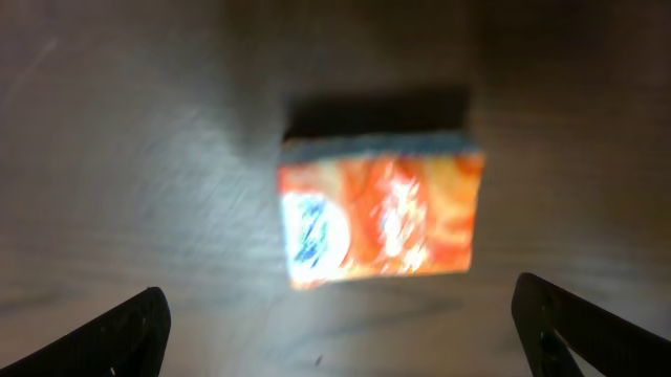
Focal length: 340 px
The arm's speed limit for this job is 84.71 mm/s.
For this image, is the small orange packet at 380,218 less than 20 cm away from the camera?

Yes

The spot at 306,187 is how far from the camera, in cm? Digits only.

12.0

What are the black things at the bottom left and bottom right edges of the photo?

The gripper's fingers

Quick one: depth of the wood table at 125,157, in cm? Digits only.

13.8

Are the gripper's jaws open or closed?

Open

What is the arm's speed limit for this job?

The arm's speed limit is 84.71 mm/s.

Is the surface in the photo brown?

Yes, the surface is brown.

